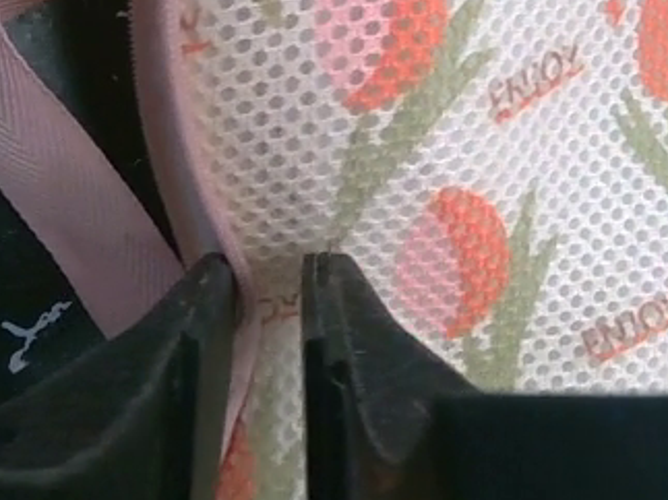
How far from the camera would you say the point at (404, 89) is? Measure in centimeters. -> 14.5
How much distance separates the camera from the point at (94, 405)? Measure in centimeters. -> 8.2
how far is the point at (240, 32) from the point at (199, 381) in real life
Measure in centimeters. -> 6.0
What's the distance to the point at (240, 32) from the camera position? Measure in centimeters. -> 13.5
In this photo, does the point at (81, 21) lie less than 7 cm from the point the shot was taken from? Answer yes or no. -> no
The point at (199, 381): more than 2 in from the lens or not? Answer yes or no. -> yes
